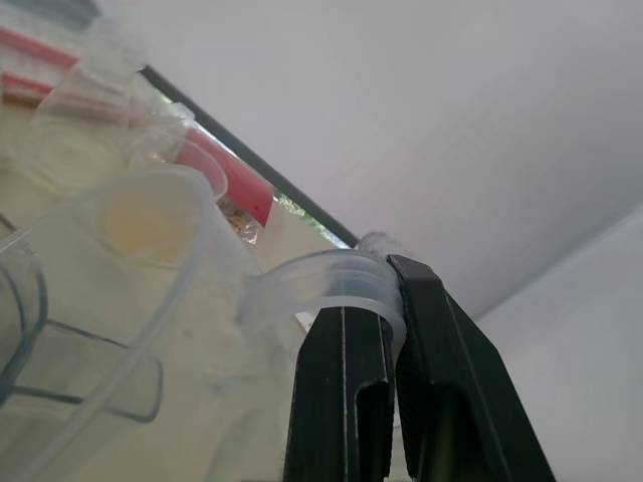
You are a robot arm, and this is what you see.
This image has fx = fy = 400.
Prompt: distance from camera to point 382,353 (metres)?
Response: I'd say 0.063 metres.

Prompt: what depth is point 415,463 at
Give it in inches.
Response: Close to 2.6 inches.

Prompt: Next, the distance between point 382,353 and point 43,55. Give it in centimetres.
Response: Around 49.3 centimetres.

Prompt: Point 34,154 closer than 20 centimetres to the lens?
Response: No.

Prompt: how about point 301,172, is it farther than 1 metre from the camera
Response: No.

